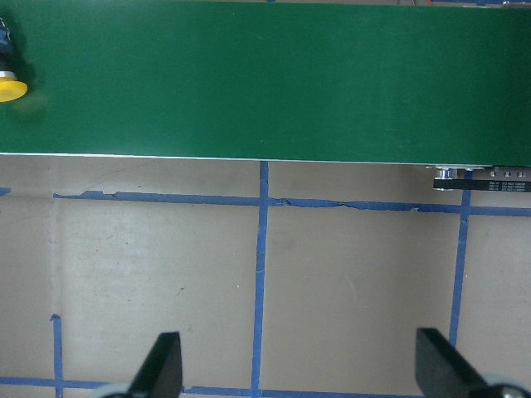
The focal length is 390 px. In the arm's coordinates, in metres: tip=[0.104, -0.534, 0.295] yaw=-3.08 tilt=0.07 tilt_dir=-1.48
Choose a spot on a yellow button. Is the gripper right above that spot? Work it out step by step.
Yellow button: at (12, 89)
Going straight down, the gripper lands at: (280, 240)
Offset right in the image ≈ -0.251 m
Offset up in the image ≈ 0.160 m
Image right, in the arm's axes = (cos(yaw), sin(yaw)) = (cos(-3.08), sin(-3.08)) = (-0.998, -0.062)
Image up, in the arm's axes = (-sin(yaw), cos(yaw)) = (0.062, -0.998)
Move = offset right × image right + offset up × image up = -0.251 × (-0.998, -0.062) + 0.160 × (0.062, -0.998) = (0.260, -0.144) m
New position = tip + move = (0.104, -0.534) + (0.260, -0.144) = (0.364, -0.678) m
Length of the move = √(0.260² + (-0.144)²) = 0.297 m
Lined up (within 0.02 m)? 0.297 ≥ 0.02, so no
